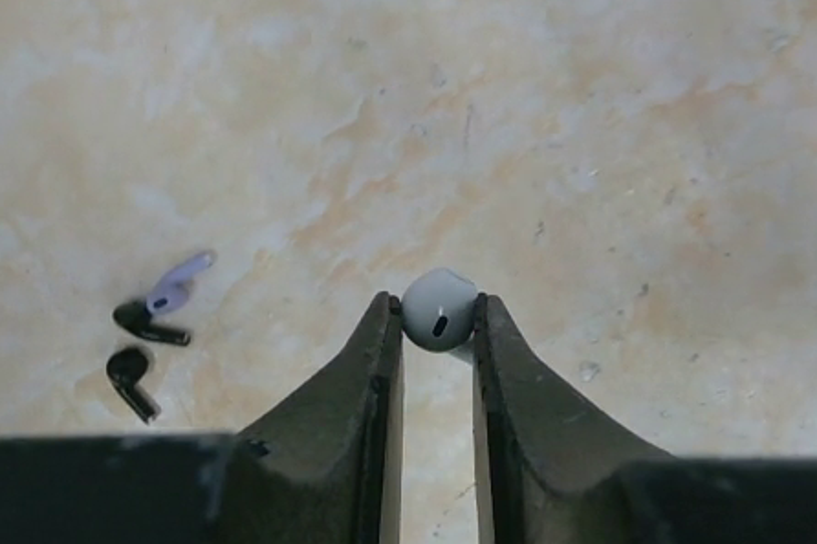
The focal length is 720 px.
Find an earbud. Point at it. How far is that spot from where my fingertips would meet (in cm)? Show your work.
Where the fingertips would meet: pixel (442, 315), depth: about 14.9 cm
Earbud: pixel (438, 303), depth: about 13.6 cm
Ahead = object depth - fingertip depth = 13.6 - 14.9 = -1.3 cm
Right of the fingertips: about -0.1 cm
Down from the fingertips: about -0.4 cm
Total distance = sqrt(ahead^2 + right^2 + down^2) = sqrt((-1.3)^2 + (-0.1)^2 + (-0.4)^2) = 1.4 cm
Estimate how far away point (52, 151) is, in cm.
30.7
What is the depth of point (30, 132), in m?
0.31
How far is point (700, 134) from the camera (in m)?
0.32
